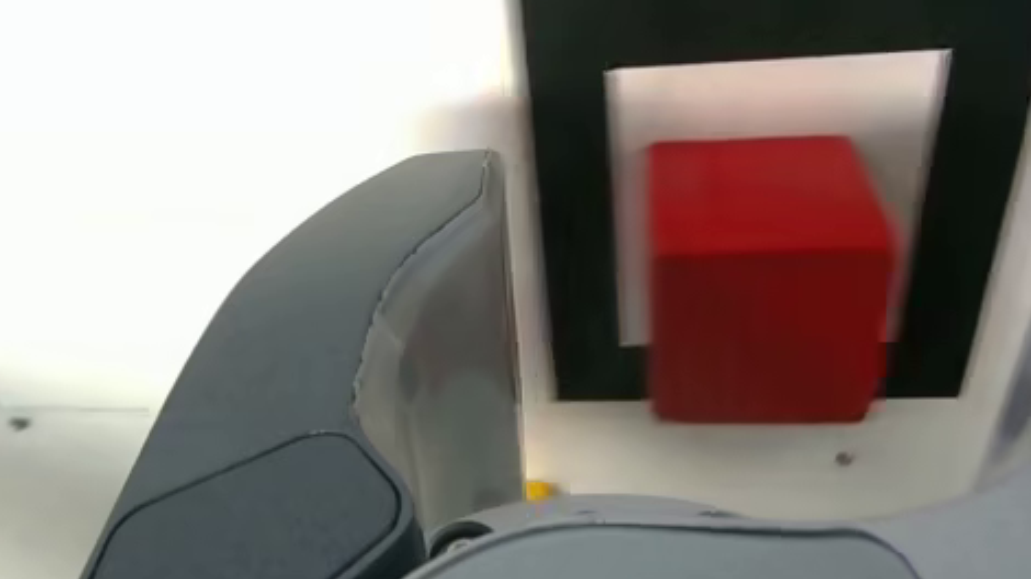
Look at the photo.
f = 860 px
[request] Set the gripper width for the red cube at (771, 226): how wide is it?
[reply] 3.9 cm.
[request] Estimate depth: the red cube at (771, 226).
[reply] 14.6 cm.
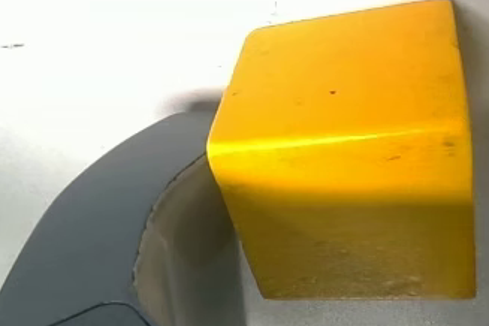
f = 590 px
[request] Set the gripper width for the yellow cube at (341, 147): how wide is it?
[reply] 3.9 cm.
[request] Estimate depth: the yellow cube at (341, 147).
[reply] 8.7 cm.
